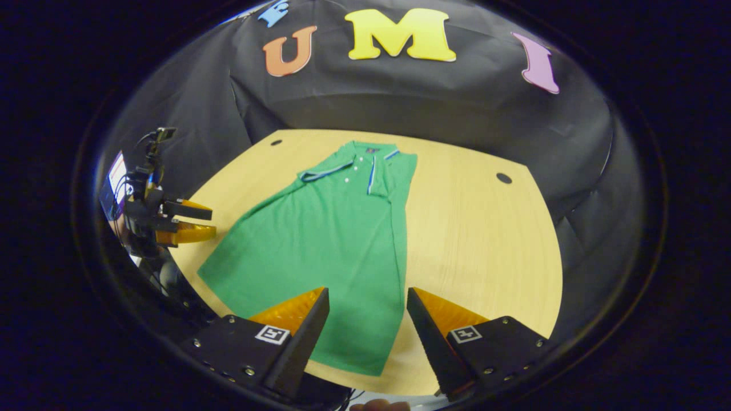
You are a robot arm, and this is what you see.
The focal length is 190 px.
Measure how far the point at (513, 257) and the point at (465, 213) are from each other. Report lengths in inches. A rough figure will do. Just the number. 6
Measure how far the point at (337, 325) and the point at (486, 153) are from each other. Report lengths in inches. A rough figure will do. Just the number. 28
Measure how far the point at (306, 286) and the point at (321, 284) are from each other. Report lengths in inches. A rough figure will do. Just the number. 1
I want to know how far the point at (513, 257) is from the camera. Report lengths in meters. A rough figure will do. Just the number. 0.25
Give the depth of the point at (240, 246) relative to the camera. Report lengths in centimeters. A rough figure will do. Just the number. 31
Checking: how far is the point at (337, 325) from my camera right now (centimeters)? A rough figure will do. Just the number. 21
